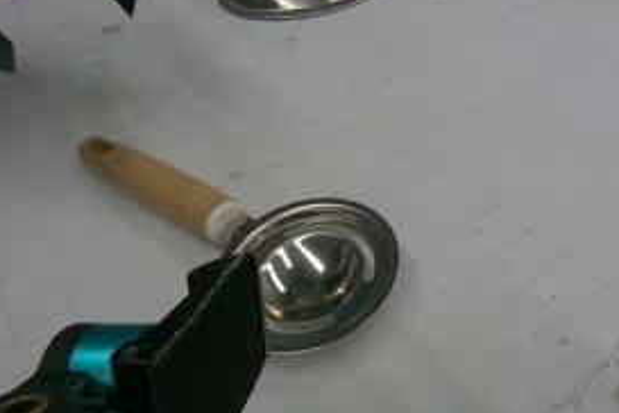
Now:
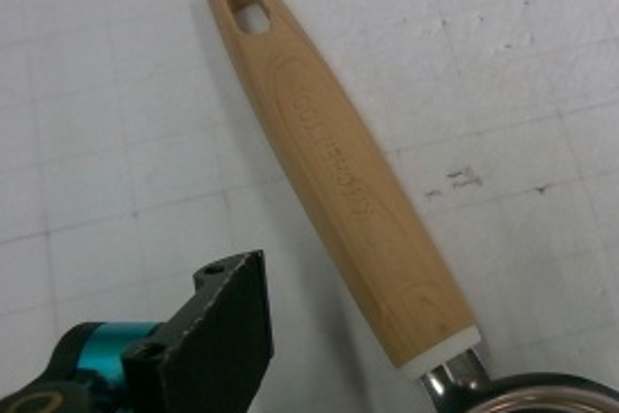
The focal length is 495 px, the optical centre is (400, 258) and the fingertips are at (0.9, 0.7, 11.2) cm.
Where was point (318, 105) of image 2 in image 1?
[143, 160]
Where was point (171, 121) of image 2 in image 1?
[70, 212]
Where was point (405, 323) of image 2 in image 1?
[199, 208]
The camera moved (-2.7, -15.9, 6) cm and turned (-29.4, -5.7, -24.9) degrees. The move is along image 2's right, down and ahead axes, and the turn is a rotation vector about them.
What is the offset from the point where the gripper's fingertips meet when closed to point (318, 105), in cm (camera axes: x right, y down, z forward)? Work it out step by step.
In image 1: (143, 160)
Lens distortion: small
Corrected for the turn = (143, 160) rotated by (29.4, 5.7, 24.9) degrees = (273, -281)
Shift in y = -281 − 105 = -386 px
Pixels from centre = -281 − 258 = -539 px
Depth = (focal length × move down − pixels from centre × move ahead) ÷ shift = (495 × (-15.9) − (-539) × 6) ÷ (-386) = (-7870.5 − (-3234)) ÷ (-386) = -4636.5 ÷ (-386) = 12.0 cm
Right of the camera = (x − centre x) × depth ÷ focal length = (318 − 400) × 12.0 ÷ 495 = -2.0 cm
Down from the camera = (y − centre y) × depth ÷ focal length = (105 − 258) × 12.0 ÷ 495 = -3.7 cm
From the fingertips = (right, down, depth) − fingertips = (-2.0, -3.7, 12.0) − (0.9, 0.7, 11.2) = (-2.9, -4.4, 0.8) cm
Between the fingers? no
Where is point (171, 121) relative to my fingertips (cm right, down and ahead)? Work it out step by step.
In image 1: (70, 212)
Lens distortion: small
Corrected for the turn = (70, 212) rotated by (29.4, 5.7, 24.9) degrees = (175, -236)
Shift in y = -236 − 121 = -357 px
Pixels from centre = -236 − 258 = -494 px
Depth = (focal length × move down − pixels from centre × move ahead) ÷ shift = (495 × (-15.9) − (-494) × 6) ÷ (-357) = (-7870.5 − (-2964)) ÷ (-357) = -4906.5 ÷ (-357) = 13.7 cm
Right of the camera = (x − centre x) × depth ÷ focal length = (171 − 400) × 13.7 ÷ 495 = -6.3 cm
Down from the camera = (y − centre y) × depth ÷ focal length = (121 − 258) × 13.7 ÷ 495 = -3.8 cm
From the fingertips = (right, down, depth) − fingertips = (-6.3, -3.8, 13.7) − (0.9, 0.7, 11.2) = (-7.2, -4.5, 2.5) cm
Between the fingers? no
